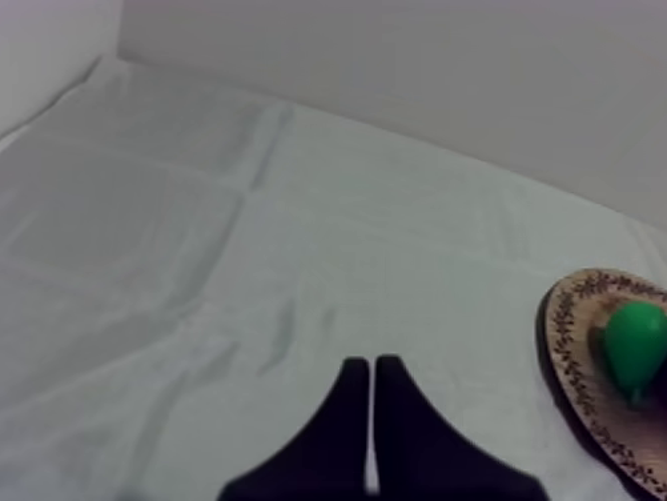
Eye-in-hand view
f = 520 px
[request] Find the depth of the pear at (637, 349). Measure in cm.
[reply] 36.2cm
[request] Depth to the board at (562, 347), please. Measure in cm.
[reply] 40.2cm
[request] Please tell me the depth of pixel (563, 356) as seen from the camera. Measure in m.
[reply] 0.392m
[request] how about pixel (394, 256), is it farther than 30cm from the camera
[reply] Yes
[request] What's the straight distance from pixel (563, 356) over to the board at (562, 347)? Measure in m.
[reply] 0.012m
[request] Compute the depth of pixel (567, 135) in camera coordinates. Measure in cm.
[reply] 64.0cm
